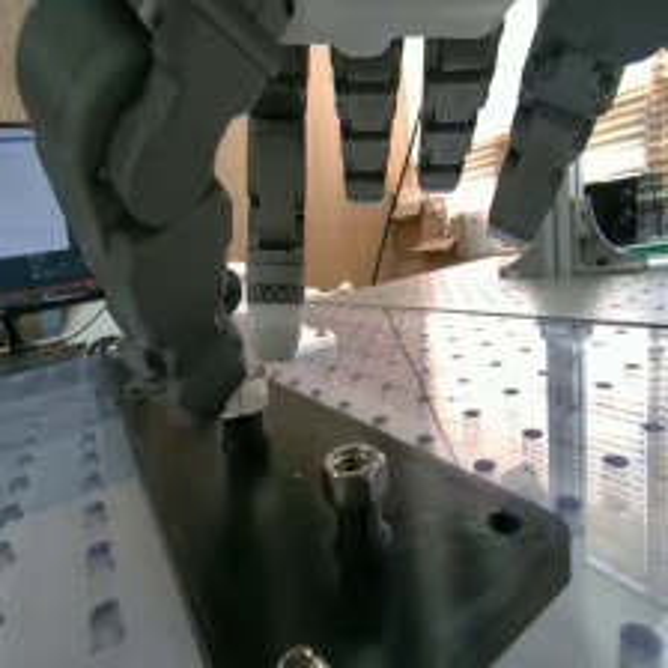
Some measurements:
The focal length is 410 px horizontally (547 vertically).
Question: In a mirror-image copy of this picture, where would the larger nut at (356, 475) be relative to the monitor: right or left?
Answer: left

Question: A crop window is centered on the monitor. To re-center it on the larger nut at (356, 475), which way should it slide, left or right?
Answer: right

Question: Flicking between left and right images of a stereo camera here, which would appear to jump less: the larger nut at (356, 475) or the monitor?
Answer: the monitor

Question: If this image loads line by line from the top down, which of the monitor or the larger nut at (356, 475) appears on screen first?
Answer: the monitor

